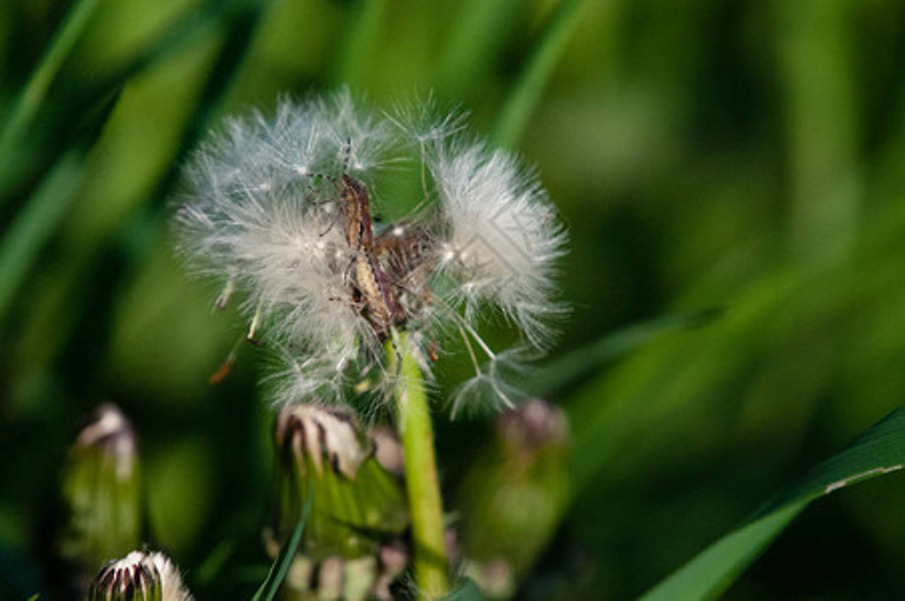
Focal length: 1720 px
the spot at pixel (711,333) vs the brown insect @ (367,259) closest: the brown insect @ (367,259)
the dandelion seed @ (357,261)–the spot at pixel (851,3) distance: 143 mm
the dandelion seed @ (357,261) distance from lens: 178 mm
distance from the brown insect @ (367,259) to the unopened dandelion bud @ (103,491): 47 mm
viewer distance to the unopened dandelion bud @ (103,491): 200 mm
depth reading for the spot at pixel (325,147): 193 mm
